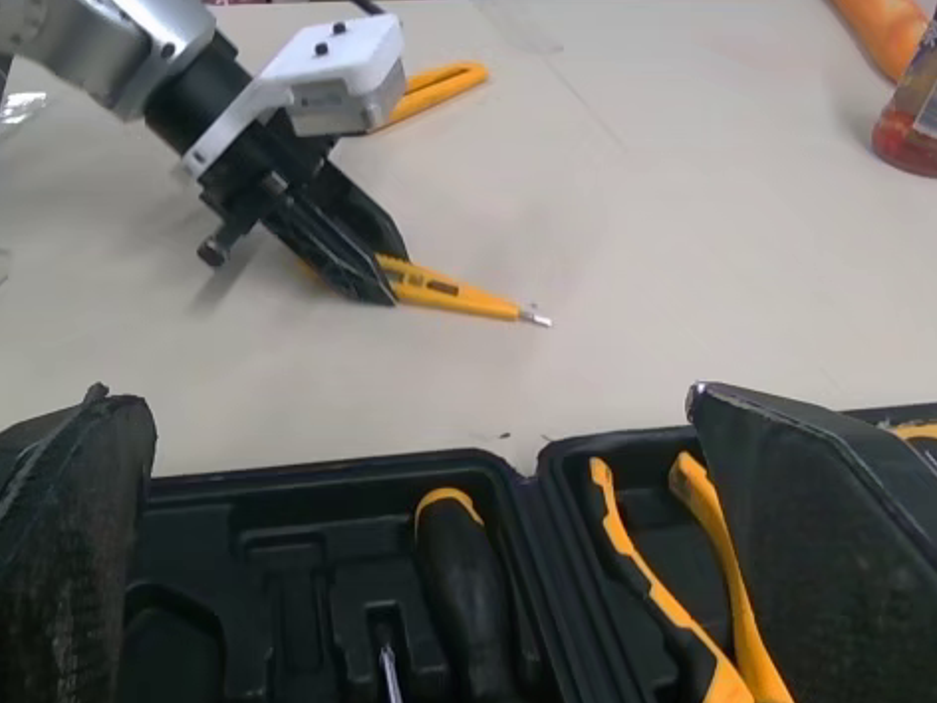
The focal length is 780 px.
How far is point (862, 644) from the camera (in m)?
0.067
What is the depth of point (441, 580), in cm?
24.0
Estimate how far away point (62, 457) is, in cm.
7.2
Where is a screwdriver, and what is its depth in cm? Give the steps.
Position in the image: (463, 578)
Edge pixels: (450, 657), (512, 637)
Size in pixels = √((512 - 450)² + (657 - 637)²) = 65 px
Actual size ≈ 1.9 cm
Distance from the camera = focal length × actual size / size in pixels = 780 × 1.9 / 65 = 22.8 cm
